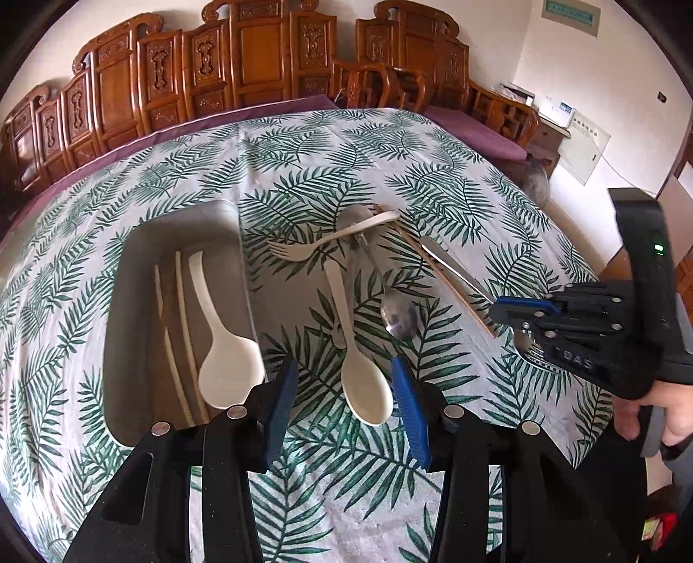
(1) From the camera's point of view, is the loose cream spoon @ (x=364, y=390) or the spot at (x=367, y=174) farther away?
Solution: spot at (x=367, y=174)
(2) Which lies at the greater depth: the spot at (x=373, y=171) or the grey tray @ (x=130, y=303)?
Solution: spot at (x=373, y=171)
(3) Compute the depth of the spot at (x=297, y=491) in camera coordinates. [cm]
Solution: 14
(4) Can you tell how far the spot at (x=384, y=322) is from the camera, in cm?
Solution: 22
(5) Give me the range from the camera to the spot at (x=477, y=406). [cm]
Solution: 19
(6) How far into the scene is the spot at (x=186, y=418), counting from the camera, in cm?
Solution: 16
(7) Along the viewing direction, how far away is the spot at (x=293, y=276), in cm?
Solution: 25
